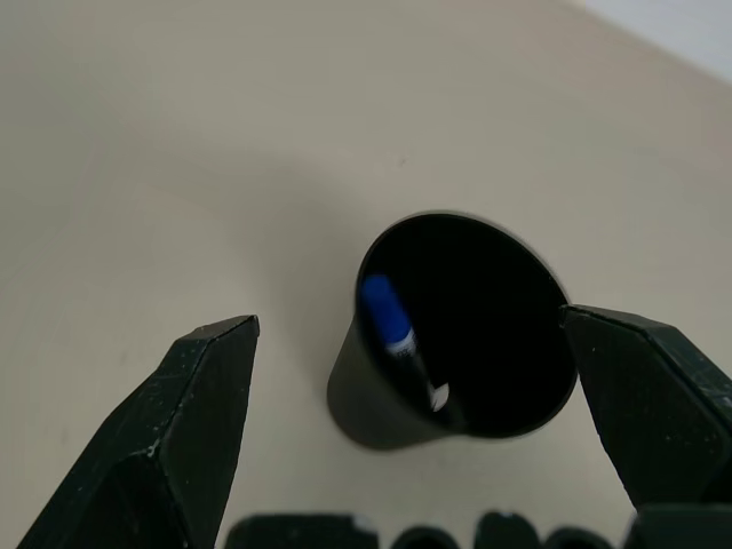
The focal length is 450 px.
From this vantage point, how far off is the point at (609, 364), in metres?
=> 0.085 m
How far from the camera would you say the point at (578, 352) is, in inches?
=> 3.8 in
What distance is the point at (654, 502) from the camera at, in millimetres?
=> 72 mm
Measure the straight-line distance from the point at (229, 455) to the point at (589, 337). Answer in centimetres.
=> 7.4 cm
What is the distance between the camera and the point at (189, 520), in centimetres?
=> 6.4 cm
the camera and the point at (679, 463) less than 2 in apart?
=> no
